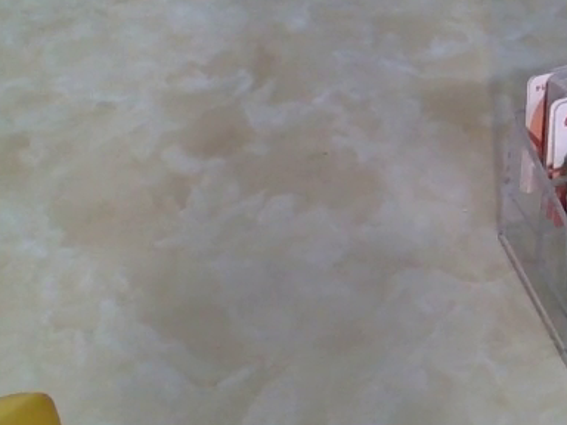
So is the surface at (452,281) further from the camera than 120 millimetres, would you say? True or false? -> true
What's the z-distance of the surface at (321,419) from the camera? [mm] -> 233 millimetres
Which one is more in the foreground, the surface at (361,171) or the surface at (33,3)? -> the surface at (361,171)
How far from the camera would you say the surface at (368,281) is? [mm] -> 264 millimetres
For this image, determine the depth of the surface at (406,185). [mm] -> 290 millimetres
